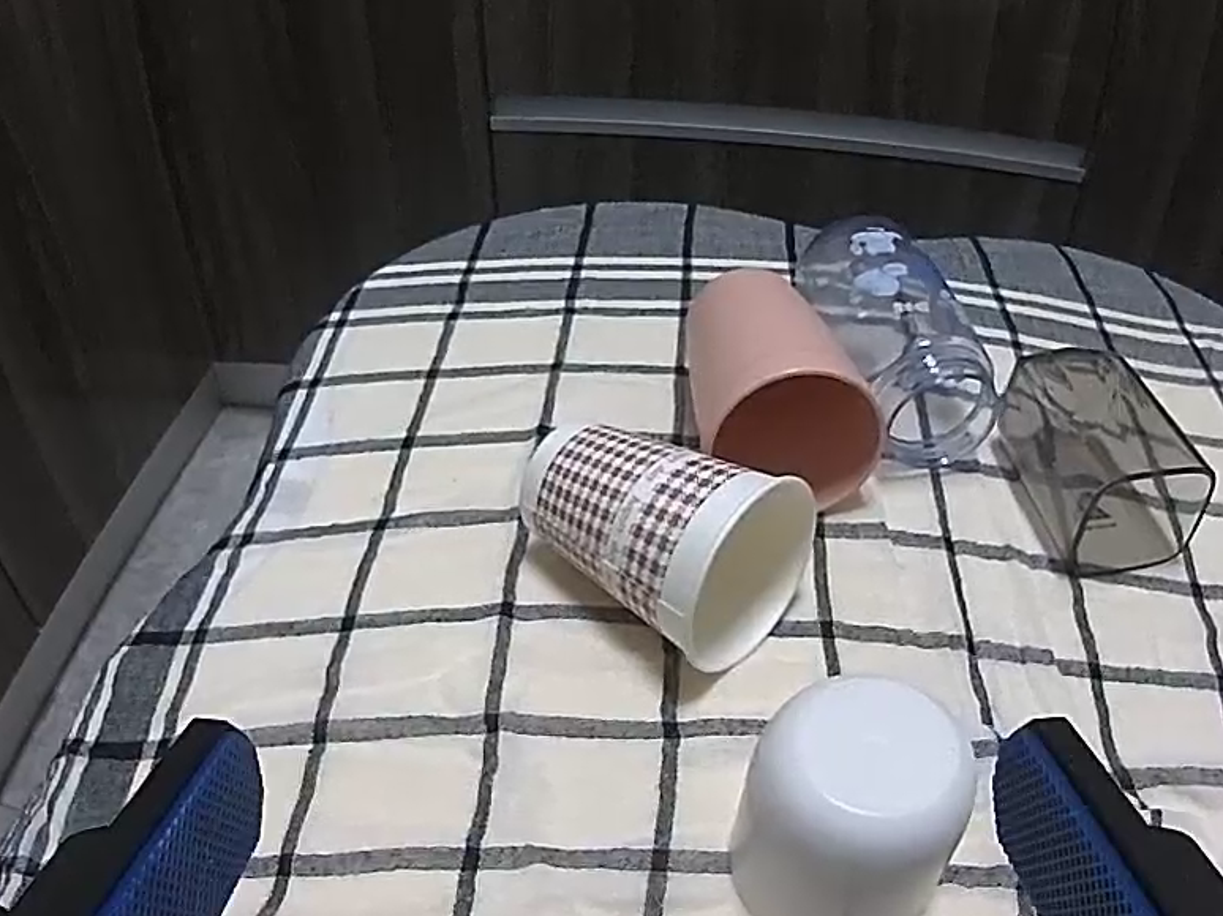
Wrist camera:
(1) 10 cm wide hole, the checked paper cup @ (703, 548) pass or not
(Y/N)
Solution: Y
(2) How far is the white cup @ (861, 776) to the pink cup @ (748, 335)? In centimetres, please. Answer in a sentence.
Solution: The segment joining the white cup @ (861, 776) and the pink cup @ (748, 335) has a length of 21.0 cm.
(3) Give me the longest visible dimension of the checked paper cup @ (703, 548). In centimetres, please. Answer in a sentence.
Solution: At full length, the checked paper cup @ (703, 548) measures close to 11.0 cm.
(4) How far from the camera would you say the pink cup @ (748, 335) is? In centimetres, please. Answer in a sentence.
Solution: Looking through the camera, the pink cup @ (748, 335) is about 40.1 cm away.
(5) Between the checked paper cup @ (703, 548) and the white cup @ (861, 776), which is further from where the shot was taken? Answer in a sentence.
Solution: When the white cup @ (861, 776) and the checked paper cup @ (703, 548) are compared by camera distance, the farther is the checked paper cup.
